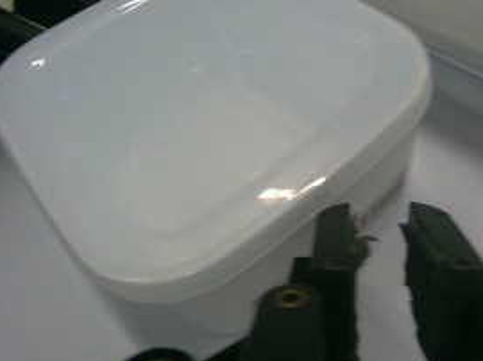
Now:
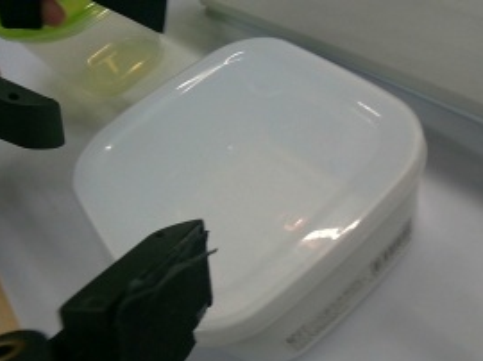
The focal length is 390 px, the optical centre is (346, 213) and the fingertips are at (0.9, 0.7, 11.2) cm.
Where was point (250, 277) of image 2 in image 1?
[203, 222]
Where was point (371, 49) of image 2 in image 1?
out of view
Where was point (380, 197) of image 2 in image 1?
[368, 139]
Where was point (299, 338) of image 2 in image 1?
[264, 303]
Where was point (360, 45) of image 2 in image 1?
out of view
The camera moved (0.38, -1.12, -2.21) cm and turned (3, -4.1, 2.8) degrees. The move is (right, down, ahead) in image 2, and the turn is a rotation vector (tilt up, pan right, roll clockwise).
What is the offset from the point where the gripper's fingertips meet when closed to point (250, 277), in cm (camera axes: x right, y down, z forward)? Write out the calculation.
Same point in image 1: (203, 222)
Lens distortion: small
With the camera's turn undone = (203, 222) rotated by (-3, 4.1, -2.8) degrees = (235, 248)
Disparity in y = 248 − 277 = -29 px
Pixels from centre = 248 − 213 = 35 px
Depth = (focal length × move down − pixels from centre × move ahead) / disparity = (390 × (-1.12) − 35 × (-2.21)) / (-29) = (-436.8 − (-77.35)) / (-29) = -359.45 / (-29) = 12.4 cm
Right of the camera = (x − centre x) × depth / focal length = (250 − 346) × 12.4 / 390 = -3.1 cm
Down from the camera = (y − centre y) × depth / focal length = (277 − 213) × 12.4 / 390 = 2.0 cm
Offset = (right, down, depth) − fingertips = (-3.1, 2.0, 12.4) − (0.9, 0.7, 11.2) = (-4.0, 1.3, 1.2) cm
Between the fingers? maybe
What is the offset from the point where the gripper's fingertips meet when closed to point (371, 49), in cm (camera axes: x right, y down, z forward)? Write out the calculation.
Same point in image 1: out of view, so can't triangulate
Depth by eye ≈ 24.4 cm
Right of the camera = (x − centre x) × depth / focal length = (371 − 346) × 24.4 / 390 = 1.6 cm
Down from the camera = (y − centre y) × depth / focal length = (49 − 213) × 24.4 / 390 = -10.3 cm
Offset = (right, down, depth) − fingertips = (1.6, -10.3, 24.4) − (0.9, 0.7, 11.2) = (0.7, -11.0, 13.2) cm
Between the fingers? no
